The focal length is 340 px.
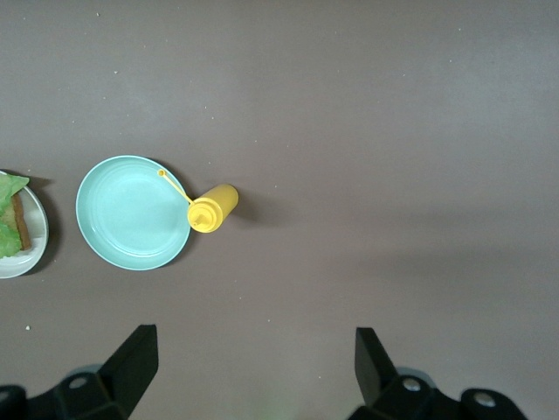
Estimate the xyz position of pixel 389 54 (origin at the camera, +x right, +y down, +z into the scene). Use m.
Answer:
(0.169, -0.244, 0.524)

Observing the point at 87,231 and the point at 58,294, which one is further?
the point at 58,294

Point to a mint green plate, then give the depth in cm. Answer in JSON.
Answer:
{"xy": [131, 213], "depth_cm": 58.4}

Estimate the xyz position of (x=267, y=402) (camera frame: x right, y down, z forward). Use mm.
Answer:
(-28, 377, 662)

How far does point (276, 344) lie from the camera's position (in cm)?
63.4

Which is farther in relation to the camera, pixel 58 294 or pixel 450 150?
pixel 58 294

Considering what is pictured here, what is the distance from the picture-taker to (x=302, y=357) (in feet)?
2.093

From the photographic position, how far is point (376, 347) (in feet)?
0.420

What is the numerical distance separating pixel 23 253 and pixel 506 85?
86.9 centimetres

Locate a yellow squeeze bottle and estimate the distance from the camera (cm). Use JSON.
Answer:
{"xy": [212, 209], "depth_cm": 43.0}

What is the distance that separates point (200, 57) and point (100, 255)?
0.374 meters

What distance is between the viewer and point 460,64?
0.523 metres

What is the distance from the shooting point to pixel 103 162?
21.55 inches

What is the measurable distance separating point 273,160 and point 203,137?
0.122 meters

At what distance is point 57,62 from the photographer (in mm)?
547

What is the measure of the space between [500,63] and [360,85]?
0.219m

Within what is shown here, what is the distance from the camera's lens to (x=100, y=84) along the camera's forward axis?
1.806 ft

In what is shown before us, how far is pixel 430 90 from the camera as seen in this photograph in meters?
0.533

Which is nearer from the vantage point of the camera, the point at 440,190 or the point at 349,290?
the point at 440,190
